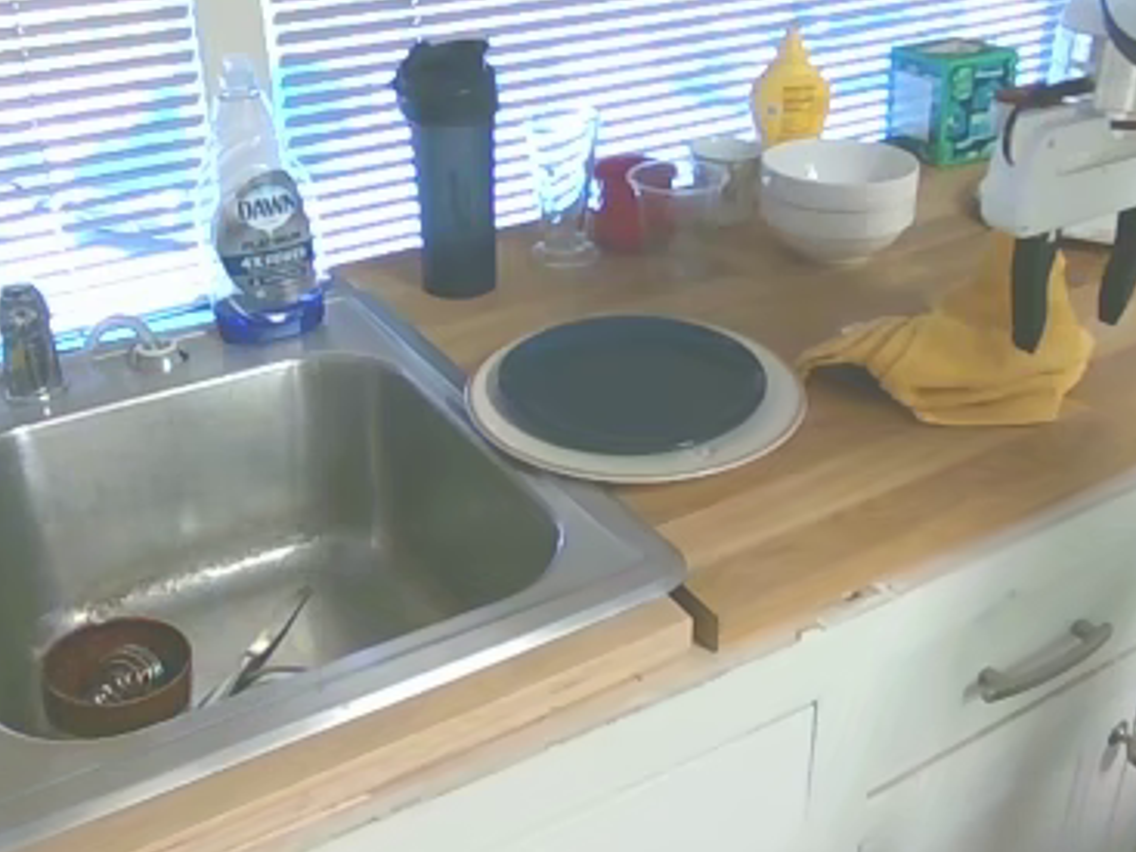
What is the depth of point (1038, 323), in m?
0.863
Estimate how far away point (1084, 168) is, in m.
0.812
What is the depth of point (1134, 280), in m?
0.900
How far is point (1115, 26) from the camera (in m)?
0.680
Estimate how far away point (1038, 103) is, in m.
0.785
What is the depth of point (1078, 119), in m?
0.793
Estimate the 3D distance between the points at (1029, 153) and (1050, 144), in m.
0.016
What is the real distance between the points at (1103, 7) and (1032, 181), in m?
0.135
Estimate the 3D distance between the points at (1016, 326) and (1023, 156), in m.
0.149
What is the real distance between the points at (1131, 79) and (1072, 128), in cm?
4.5
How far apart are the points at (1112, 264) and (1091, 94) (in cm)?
16.6
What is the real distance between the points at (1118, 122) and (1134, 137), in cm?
3.3
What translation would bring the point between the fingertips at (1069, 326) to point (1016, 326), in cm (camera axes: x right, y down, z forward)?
-4.6, 0.0, -1.9
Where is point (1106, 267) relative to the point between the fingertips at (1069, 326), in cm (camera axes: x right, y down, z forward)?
3.1, -4.3, 0.8
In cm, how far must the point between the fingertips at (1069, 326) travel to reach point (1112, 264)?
5.6
